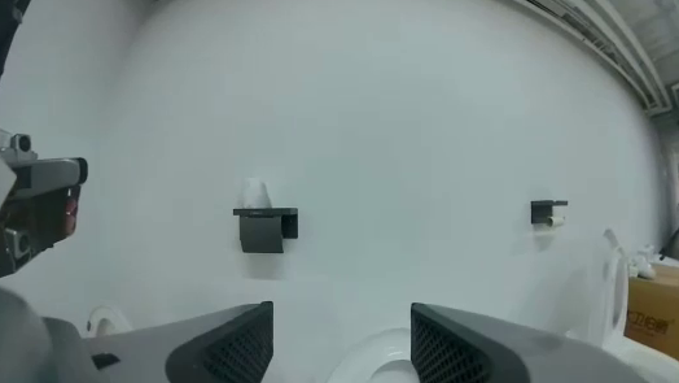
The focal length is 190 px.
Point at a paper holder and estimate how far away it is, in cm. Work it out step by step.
Location: (264, 227)
Edge pixels: (239, 229), (297, 229)
Size in pixels = 297 - 239 = 58 px
True size: about 18.1 cm
Distance = focal length * true size / size in pixels = 190 * 18.1 / 58 = 59.3 cm
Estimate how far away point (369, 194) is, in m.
0.656
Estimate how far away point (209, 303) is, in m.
0.633
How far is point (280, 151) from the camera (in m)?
0.652
